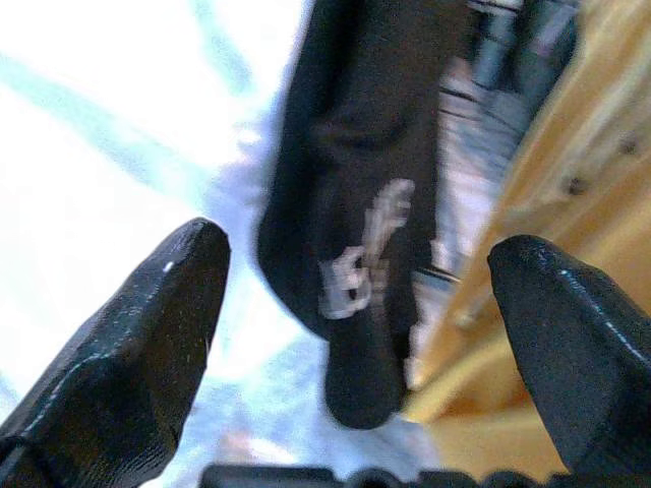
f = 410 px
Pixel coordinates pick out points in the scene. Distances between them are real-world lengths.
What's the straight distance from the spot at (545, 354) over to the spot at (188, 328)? 7 cm
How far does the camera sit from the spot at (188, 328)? 7 cm
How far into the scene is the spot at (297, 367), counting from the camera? 81 cm
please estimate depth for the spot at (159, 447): 7 cm
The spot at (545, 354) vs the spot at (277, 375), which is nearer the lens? the spot at (545, 354)
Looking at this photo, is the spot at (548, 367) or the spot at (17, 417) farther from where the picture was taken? the spot at (548, 367)
